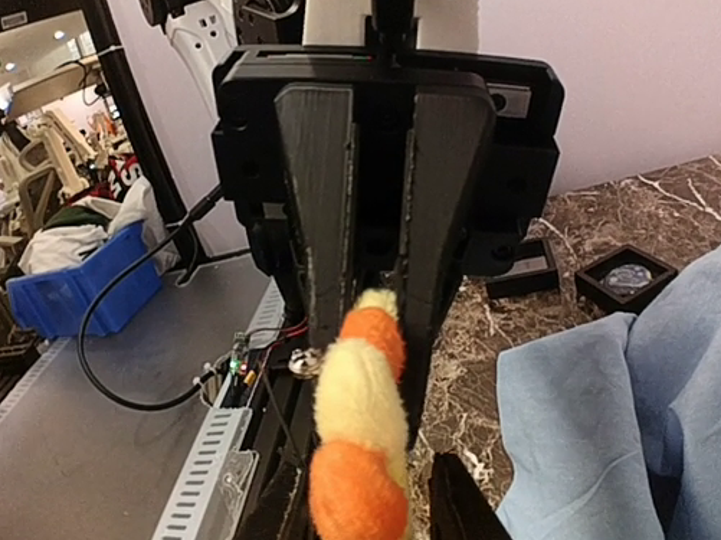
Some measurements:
Q: lateral offset of the garment located at (717, 389) from the end effector's fingertips.
Options: right: 153 millimeters | left: 153 millimeters
right: 153 millimeters

Check: the black box located at (592, 284) lies to the left of the end effector?
Options: No | Yes
No

How far must I push the gripper forward so the fingertips line up with the garment located at (717, 389)?
Options: 32 millimeters | 64 millimeters
64 millimeters

